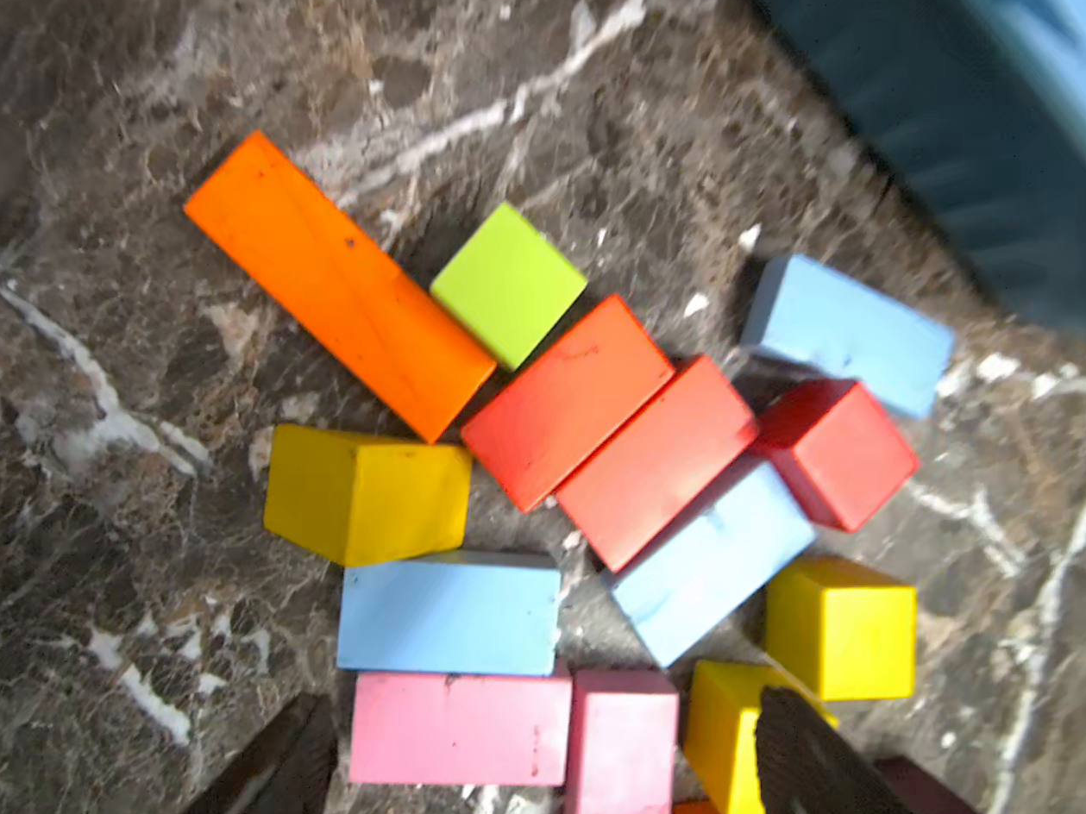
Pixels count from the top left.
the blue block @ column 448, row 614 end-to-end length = 2.3 inches
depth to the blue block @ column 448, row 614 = 6.3 inches
